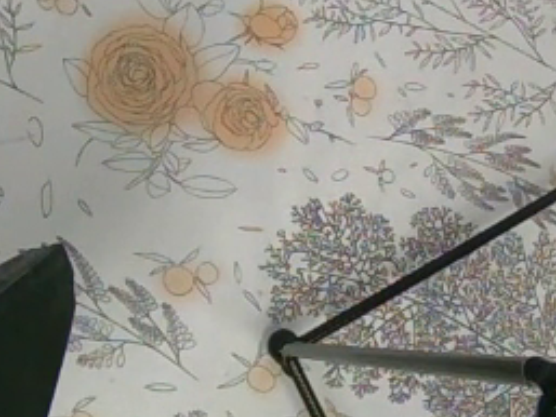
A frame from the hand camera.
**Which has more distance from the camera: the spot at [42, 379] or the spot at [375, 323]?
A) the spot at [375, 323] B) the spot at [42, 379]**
A)

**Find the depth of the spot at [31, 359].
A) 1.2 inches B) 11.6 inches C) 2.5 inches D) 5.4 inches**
D)

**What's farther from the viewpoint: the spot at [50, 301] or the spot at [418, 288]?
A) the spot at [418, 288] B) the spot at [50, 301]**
A)

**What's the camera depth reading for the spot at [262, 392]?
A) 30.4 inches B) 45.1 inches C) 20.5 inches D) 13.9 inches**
D)

